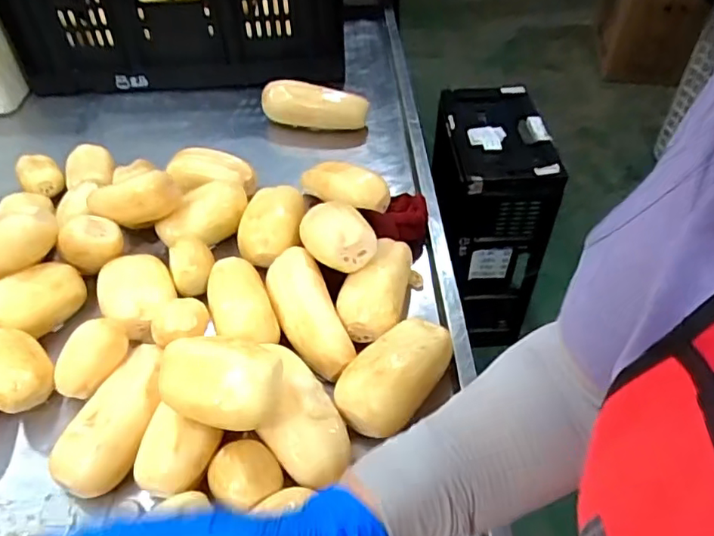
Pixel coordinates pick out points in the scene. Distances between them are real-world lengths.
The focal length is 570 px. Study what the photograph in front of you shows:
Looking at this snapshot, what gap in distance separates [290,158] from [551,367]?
2.273 feet

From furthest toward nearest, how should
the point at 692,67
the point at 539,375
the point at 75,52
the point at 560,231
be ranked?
1. the point at 692,67
2. the point at 560,231
3. the point at 75,52
4. the point at 539,375

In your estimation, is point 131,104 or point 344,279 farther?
point 131,104

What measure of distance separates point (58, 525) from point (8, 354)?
182 millimetres

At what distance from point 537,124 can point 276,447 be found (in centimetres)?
114.9

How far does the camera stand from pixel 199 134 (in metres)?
1.02

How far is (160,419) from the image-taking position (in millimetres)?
529

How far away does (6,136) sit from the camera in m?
1.02

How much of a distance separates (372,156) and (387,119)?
0.336 feet

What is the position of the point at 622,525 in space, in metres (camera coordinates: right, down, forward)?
(0.109, 0.106, 0.237)

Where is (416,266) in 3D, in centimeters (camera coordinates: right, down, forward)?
(7.7, -0.2, 74.6)

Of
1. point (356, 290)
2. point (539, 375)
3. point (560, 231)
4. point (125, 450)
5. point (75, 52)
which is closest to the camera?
point (539, 375)

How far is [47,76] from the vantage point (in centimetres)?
109.6

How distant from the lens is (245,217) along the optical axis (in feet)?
2.40

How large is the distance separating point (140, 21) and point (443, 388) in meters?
0.86

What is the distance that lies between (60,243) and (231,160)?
270 mm

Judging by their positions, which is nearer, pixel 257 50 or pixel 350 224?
pixel 350 224

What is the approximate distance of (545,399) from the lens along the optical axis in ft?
1.29

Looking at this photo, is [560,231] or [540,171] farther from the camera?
[560,231]

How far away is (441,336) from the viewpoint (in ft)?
2.00

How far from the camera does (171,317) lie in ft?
1.96

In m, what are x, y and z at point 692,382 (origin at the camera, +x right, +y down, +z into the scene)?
(0.128, 0.044, 0.223)

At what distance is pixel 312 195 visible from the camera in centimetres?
82.5
